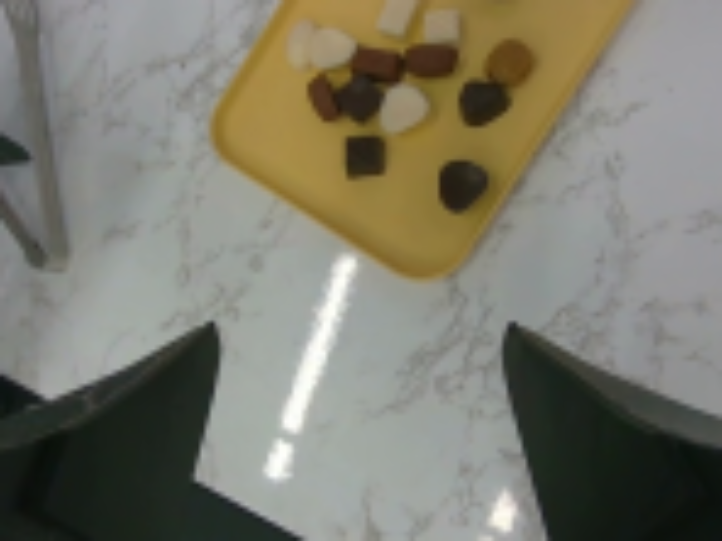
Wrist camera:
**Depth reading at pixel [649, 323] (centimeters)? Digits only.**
31.3

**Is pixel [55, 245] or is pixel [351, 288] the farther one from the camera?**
pixel [55, 245]

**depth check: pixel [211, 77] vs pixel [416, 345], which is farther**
pixel [211, 77]

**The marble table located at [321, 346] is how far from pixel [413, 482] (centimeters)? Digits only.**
11.1

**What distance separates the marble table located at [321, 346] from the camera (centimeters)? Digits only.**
36.5

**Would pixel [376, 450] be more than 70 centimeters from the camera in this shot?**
no

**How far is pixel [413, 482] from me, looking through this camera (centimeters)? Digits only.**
34.0

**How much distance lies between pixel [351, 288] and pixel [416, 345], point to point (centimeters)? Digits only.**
6.1

